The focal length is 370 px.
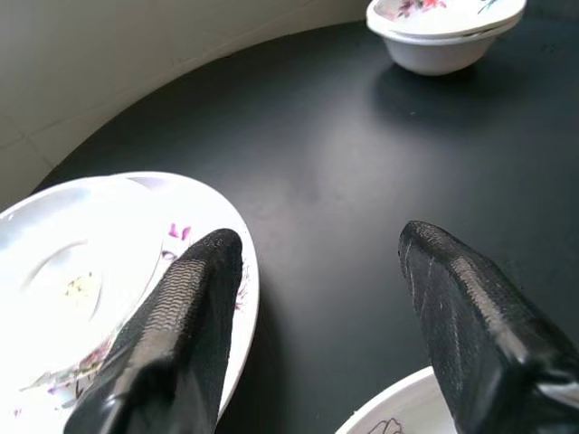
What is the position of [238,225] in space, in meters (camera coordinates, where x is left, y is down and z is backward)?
(0.030, 0.007, -0.210)

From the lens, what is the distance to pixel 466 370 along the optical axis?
6.7cm

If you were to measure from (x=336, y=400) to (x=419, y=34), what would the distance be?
10.42 inches

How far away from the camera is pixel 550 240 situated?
213mm

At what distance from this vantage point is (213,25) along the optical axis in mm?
443

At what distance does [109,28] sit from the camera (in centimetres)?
37.3

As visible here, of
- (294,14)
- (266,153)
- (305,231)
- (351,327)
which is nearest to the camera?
(351,327)

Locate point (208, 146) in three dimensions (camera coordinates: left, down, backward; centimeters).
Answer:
(7.5, -6.2, -33.4)

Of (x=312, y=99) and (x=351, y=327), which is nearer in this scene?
(x=351, y=327)

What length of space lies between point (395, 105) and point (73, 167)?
308 millimetres

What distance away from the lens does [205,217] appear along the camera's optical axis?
22.9cm

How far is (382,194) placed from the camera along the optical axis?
0.259m

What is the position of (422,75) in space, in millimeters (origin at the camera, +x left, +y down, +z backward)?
(-128, -134, -352)

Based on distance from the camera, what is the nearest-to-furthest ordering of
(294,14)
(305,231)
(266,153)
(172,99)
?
1. (305,231)
2. (266,153)
3. (172,99)
4. (294,14)

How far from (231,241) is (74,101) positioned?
38.7 centimetres

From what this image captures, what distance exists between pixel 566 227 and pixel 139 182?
0.272 metres

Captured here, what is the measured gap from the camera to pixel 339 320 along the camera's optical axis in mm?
202

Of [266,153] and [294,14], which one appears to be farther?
[294,14]

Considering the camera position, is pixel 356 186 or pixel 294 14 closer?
pixel 356 186

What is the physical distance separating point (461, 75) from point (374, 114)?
0.095m

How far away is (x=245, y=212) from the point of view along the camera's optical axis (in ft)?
0.880

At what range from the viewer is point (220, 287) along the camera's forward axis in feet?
0.250

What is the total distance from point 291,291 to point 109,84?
13.06 inches
